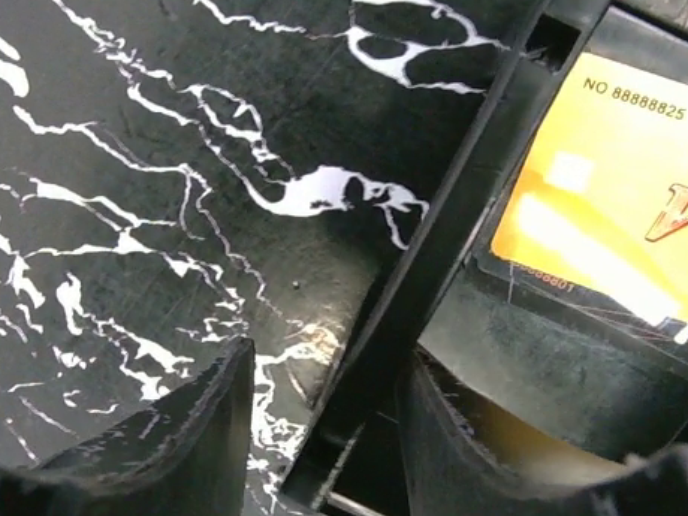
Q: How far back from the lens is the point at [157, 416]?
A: Measured from the camera, the point at [157, 416] is 93 millimetres away.
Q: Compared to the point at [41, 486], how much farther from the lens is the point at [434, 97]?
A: The front-to-back separation from the point at [41, 486] back to the point at [434, 97] is 135 millimetres.
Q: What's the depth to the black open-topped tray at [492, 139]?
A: The z-distance from the camera to the black open-topped tray at [492, 139] is 112 millimetres.
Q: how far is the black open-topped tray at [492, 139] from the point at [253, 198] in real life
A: The direct distance between the point at [253, 198] and the black open-topped tray at [492, 139] works out to 100 millimetres.
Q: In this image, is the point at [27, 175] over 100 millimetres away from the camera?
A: Yes.
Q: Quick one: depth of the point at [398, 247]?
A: From the viewpoint of this photo, the point at [398, 247] is 189 millimetres away.
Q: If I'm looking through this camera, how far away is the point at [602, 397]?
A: Seen from the camera, the point at [602, 397] lies at a depth of 186 millimetres.
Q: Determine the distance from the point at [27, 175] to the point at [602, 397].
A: The distance of the point at [27, 175] from the point at [602, 397] is about 208 millimetres.
